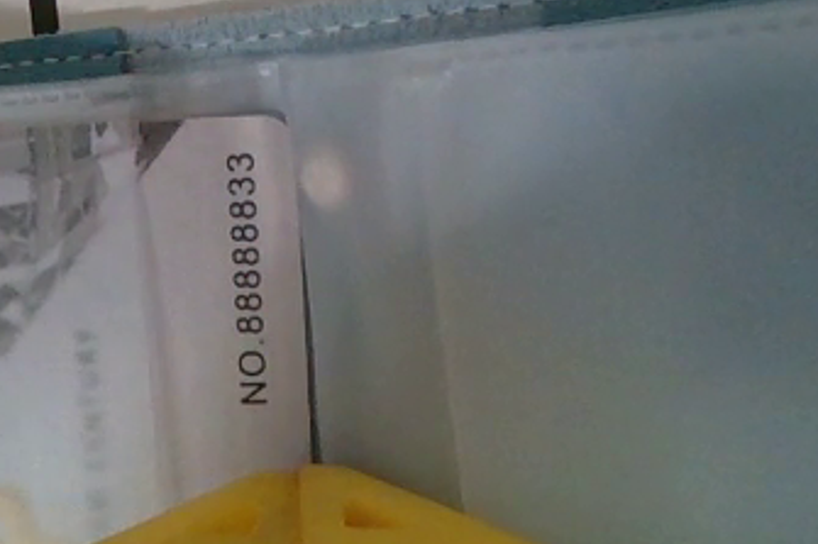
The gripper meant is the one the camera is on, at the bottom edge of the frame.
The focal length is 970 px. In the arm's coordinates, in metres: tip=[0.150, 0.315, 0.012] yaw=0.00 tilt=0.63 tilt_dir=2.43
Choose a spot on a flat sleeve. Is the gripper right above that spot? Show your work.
Flat sleeve: at (670, 311)
Spot straight below the gripper: (314, 514)
Offset right in the image ≈ 0.033 m
Offset up in the image ≈ 0.023 m
Image right, in the arm's axes = (cos(yaw), sin(yaw)) = (cos(0.00), sin(0.00)) = (1.000, 0.000)
Image up, in the arm's axes = (-sin(yaw), cos(yaw)) = (0.000, 1.000)
Move = offset right × image right + offset up × image up = 0.033 × (1.000, 0.000) + 0.023 × (0.000, 1.000) = (0.033, 0.023) m
Target = tip + move = (0.150, 0.315) + (0.033, 0.023) = (0.183, 0.338) m
Length of the move = √(0.033² + 0.023²) = 0.040 m
Lined up (within 0.02 m)? 0.040 ≥ 0.02, so no
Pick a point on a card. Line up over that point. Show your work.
Card: at (194, 284)
Spot straight below the gripper: (314, 514)
Offset right in the image ≈ -0.007 m
Offset up in the image ≈ 0.024 m
Image right, in the arm's axes = (cos(yaw), sin(yaw)) = (cos(0.00), sin(0.00)) = (1.000, 0.000)
Image up, in the arm's axes = (-sin(yaw), cos(yaw)) = (0.000, 1.000)
Move = offset right × image right + offset up × image up = -0.007 × (1.000, 0.000) + 0.024 × (0.000, 1.000) = (-0.007, 0.024) m
Target = tip + move = (0.150, 0.315) + (-0.007, 0.024) = (0.143, 0.339) m
Length of the move = √((-0.007)² + 0.024²) = 0.025 m
Lined up to begin with (within 0.02 m)? 0.025 ≥ 0.02, so no
